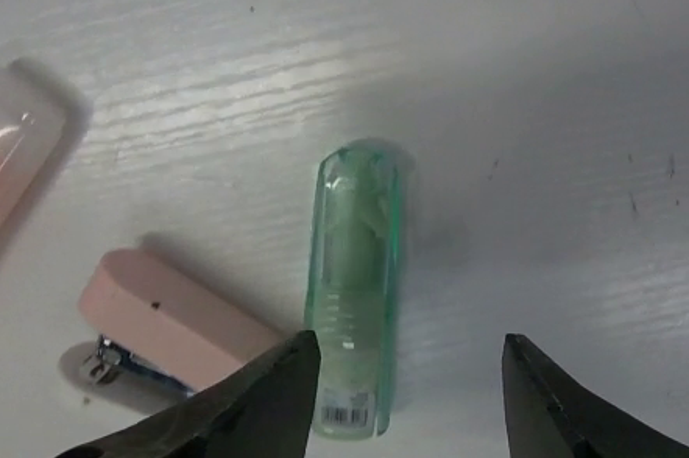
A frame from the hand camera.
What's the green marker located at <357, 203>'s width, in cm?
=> 2.3 centimeters
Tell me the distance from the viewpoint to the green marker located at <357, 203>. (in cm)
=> 15.6 centimeters
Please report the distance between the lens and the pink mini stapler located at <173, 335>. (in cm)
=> 15.4 centimeters
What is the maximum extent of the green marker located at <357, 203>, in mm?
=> 83 millimeters
